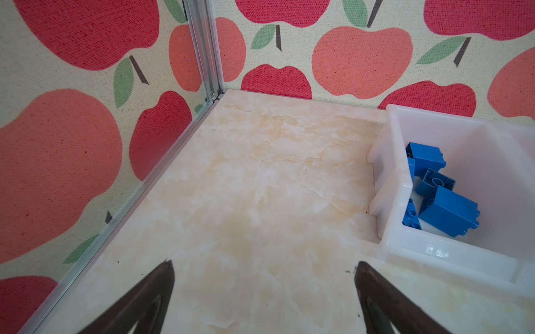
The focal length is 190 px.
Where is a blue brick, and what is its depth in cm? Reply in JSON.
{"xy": [448, 210], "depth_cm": 20.8}
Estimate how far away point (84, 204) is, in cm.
24.1
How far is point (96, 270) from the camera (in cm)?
19.6
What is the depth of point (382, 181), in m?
0.242
